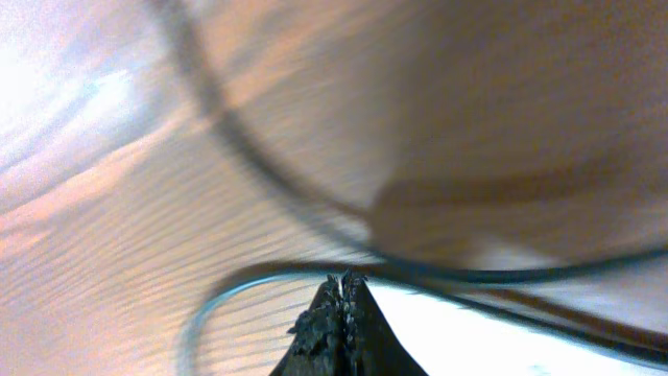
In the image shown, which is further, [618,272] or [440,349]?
[440,349]

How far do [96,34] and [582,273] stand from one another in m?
0.220

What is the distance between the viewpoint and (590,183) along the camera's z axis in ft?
0.283

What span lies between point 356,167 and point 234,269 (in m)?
0.075

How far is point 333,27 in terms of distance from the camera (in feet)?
0.362

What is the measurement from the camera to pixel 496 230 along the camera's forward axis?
0.323ft

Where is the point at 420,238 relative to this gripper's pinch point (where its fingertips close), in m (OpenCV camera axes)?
(0.029, -0.018, 0.014)

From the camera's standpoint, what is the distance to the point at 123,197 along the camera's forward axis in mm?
176

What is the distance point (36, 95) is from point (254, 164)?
6.43 inches

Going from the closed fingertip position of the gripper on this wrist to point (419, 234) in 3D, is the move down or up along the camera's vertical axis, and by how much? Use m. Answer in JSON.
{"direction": "up", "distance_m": 0.019}

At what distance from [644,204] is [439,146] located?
51 millimetres

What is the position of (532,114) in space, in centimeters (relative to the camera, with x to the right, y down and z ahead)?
(5.4, -1.9, 8.9)

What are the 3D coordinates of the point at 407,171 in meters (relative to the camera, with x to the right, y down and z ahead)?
(0.024, -0.005, 0.107)

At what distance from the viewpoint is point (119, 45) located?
15.8 centimetres

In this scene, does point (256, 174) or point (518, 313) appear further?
point (256, 174)

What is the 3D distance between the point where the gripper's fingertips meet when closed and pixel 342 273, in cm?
3.0

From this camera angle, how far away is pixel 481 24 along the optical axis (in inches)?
3.60

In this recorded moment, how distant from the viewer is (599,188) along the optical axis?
0.085 metres

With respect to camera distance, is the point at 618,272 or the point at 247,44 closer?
the point at 618,272

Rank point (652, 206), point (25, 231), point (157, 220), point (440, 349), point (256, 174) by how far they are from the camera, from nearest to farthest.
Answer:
point (652, 206)
point (440, 349)
point (256, 174)
point (157, 220)
point (25, 231)

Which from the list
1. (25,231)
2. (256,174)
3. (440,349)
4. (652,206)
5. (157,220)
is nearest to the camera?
(652,206)

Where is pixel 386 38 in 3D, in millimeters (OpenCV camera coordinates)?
(17, -46, 103)

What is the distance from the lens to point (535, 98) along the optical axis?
89mm

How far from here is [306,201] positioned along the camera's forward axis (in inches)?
4.97

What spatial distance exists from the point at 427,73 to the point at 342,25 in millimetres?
32

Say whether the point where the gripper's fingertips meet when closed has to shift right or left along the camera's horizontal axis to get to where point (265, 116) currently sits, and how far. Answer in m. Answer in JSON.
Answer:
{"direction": "left", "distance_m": 0.024}

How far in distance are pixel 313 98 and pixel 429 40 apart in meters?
0.042
